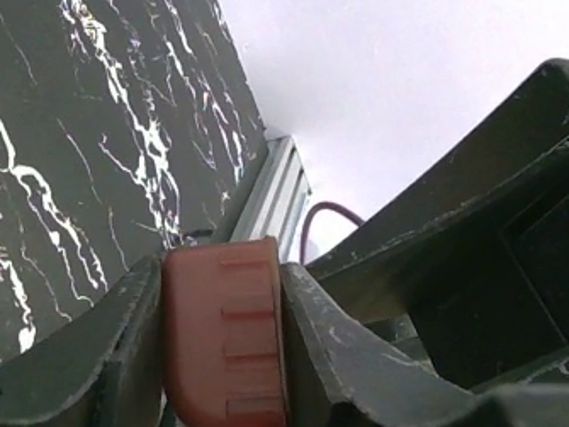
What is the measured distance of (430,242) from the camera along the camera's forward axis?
17.9 cm

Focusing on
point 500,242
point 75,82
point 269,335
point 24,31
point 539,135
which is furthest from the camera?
point 75,82

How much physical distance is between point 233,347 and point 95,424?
0.055m

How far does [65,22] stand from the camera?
37.7 cm

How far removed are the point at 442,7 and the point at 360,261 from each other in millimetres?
571

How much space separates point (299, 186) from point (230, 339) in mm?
659

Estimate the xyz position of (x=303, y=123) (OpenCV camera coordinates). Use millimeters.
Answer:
(20, -105, 770)

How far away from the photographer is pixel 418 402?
0.248ft

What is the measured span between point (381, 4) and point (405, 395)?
0.662 metres

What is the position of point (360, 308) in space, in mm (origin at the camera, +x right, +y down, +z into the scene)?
(22, 27, 195)

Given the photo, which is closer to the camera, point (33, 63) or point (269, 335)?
point (269, 335)

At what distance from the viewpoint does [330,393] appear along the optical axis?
3.05 inches

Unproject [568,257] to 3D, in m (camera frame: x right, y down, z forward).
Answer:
(0.075, 0.011, 0.182)

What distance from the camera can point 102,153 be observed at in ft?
1.269

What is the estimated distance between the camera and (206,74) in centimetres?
57.3

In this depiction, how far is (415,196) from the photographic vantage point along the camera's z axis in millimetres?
182

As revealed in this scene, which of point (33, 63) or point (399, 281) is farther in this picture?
point (33, 63)

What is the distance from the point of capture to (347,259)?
7.08 inches

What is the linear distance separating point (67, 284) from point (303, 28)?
0.466m

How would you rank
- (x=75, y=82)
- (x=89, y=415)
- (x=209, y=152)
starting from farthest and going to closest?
(x=209, y=152) > (x=75, y=82) > (x=89, y=415)

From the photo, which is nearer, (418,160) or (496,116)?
(496,116)

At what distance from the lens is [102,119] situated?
0.395 meters

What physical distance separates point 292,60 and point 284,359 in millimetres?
646
